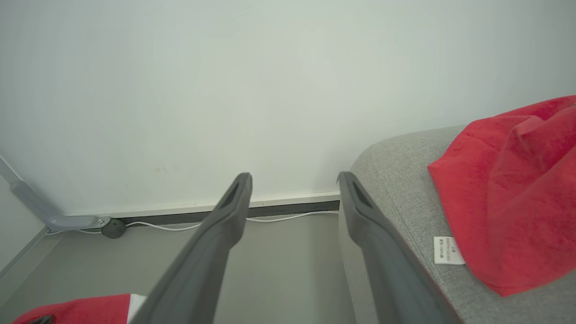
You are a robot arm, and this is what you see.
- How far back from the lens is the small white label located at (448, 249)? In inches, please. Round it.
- 7 in.
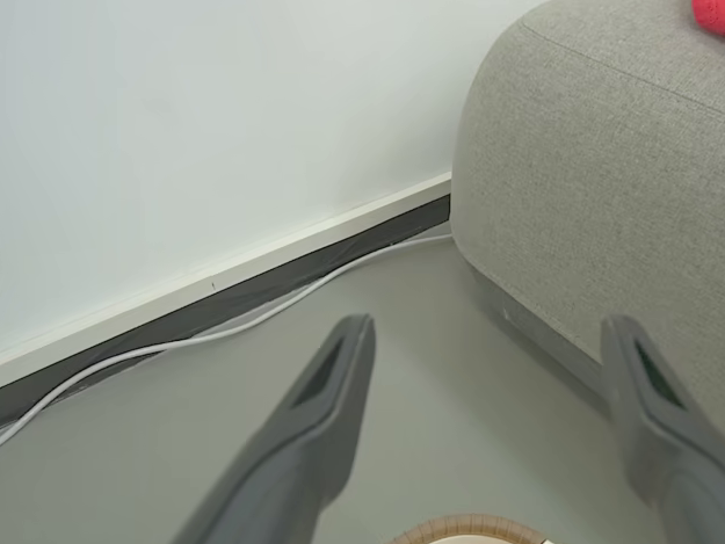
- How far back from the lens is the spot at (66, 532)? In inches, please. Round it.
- 17 in.
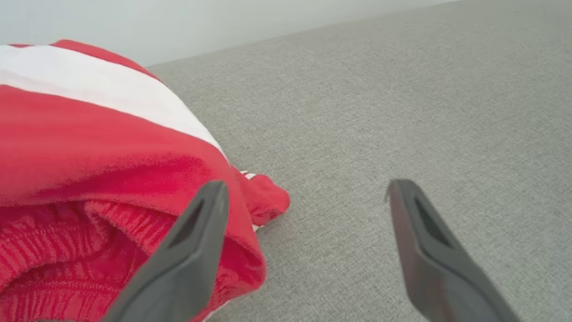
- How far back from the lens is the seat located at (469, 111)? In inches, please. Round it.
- 14 in.
